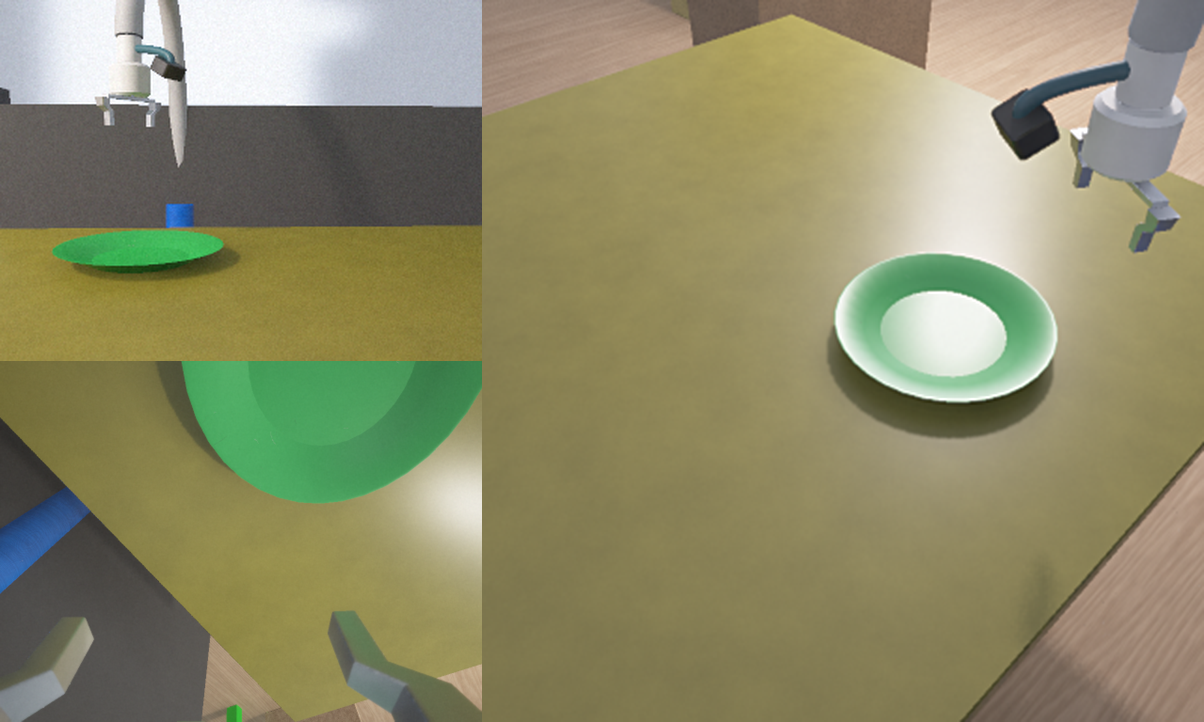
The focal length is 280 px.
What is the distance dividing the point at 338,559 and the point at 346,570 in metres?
0.021

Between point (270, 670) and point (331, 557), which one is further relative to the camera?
point (270, 670)

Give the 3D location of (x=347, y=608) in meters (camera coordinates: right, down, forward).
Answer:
(0.146, 0.092, 0.377)

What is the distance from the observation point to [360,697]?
0.485 metres

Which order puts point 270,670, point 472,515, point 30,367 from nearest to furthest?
point 30,367
point 472,515
point 270,670

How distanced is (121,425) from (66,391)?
5.0 cm

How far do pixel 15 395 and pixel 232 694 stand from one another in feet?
5.594

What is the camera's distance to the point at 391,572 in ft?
1.133

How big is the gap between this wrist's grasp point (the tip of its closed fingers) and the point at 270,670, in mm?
386

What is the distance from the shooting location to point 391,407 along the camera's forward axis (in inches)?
9.70

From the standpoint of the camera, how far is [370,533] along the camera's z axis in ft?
1.040

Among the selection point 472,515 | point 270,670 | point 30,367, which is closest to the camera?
point 30,367

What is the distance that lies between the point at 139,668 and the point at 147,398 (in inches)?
20.23

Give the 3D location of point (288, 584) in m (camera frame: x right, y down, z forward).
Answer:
(0.061, 0.056, 0.355)

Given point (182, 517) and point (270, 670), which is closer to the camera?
point (182, 517)

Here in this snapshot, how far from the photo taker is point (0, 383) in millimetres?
237

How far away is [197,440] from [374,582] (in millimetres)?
274

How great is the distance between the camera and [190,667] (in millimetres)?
708

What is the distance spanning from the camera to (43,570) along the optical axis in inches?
18.75

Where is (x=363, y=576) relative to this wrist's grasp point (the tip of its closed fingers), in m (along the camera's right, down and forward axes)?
(0.165, 0.012, 0.243)

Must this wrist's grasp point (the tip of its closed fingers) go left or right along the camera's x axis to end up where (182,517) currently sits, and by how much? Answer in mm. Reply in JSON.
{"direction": "left", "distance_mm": 53}

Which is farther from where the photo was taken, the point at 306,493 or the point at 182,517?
the point at 182,517

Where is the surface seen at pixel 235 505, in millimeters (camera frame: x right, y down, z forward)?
(-6, -39, 297)

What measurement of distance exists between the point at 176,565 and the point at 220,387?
0.656 feet

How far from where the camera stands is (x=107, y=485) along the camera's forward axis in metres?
0.284

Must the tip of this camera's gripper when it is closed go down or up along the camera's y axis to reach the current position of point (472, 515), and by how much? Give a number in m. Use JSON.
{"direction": "up", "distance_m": 0.061}

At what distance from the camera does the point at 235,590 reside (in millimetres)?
358
